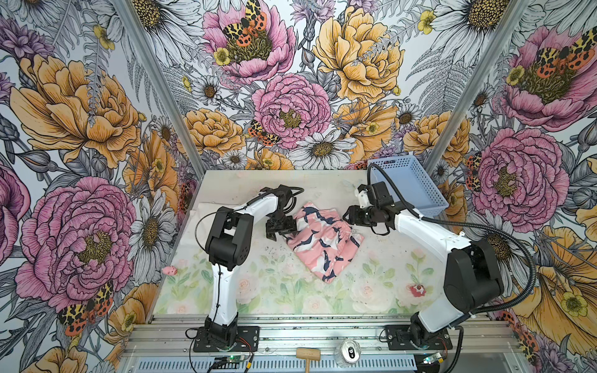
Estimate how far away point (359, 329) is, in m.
0.79
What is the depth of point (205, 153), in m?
1.19
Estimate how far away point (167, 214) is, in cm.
96.9
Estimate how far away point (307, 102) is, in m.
0.98
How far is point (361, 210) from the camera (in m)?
0.81
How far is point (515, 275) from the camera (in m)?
0.76
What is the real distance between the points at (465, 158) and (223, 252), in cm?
100.4
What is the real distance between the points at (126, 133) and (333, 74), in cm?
74.2
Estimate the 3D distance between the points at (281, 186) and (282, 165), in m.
0.39
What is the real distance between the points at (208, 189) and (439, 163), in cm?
115.4
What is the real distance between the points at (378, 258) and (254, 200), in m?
0.56
